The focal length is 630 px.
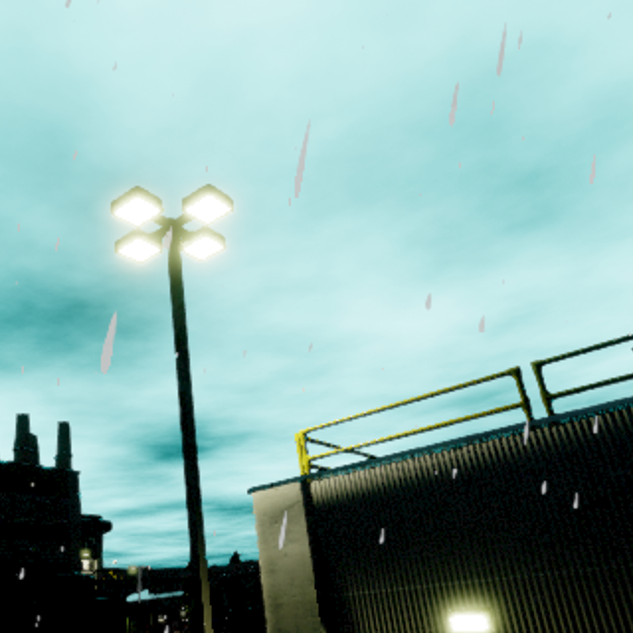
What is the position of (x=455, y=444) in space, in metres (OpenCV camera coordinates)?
(1.68, 1.69, 8.50)

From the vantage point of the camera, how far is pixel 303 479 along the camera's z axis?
9.45 metres

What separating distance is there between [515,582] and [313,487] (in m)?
3.01

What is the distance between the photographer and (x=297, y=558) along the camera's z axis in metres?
9.16

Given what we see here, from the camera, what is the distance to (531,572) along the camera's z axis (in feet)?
25.8

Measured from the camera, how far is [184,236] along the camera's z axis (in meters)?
12.0

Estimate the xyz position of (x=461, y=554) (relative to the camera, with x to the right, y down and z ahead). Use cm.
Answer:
(175, 306, 829)

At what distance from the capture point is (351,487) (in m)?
9.32

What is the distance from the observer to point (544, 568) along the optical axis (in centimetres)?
781

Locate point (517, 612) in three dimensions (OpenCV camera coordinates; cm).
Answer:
(227, 353, 779)

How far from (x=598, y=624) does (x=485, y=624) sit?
1.16 meters

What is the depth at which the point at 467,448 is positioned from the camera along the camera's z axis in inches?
342

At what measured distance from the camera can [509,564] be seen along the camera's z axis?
7996 mm
